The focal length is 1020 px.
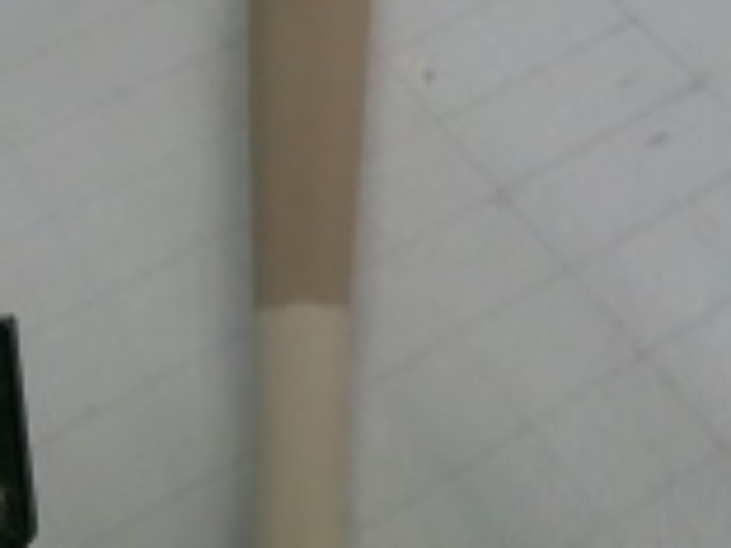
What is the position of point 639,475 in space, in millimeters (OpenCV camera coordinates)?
(42, 31, 159)

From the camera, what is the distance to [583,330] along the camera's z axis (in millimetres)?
173

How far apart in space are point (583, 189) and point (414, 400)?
0.173 ft

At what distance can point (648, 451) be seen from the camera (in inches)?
6.36

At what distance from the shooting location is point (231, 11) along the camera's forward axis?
0.21m

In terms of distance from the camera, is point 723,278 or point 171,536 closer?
point 171,536

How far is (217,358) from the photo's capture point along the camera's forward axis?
16.9cm

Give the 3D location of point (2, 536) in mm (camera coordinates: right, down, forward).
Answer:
(-35, 25, 93)

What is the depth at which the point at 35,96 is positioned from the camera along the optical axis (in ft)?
0.65

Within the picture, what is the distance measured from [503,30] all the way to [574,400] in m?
0.08

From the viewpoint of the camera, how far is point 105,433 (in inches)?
6.34

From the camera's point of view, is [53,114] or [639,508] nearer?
[639,508]

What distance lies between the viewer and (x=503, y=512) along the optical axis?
0.16m

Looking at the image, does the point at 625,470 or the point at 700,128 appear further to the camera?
the point at 700,128

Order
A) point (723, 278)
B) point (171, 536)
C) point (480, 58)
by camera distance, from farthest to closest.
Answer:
point (480, 58) → point (723, 278) → point (171, 536)

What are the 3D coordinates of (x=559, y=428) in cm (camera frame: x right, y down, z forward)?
(3.1, 2.5, 16.3)

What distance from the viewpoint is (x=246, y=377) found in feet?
0.55

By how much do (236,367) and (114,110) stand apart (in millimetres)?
62

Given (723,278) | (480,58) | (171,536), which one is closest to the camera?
(171,536)

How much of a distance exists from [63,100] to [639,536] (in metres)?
0.13

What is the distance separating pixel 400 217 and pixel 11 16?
0.09 m

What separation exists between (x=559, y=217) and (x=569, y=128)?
21 millimetres

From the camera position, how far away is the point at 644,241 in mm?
183
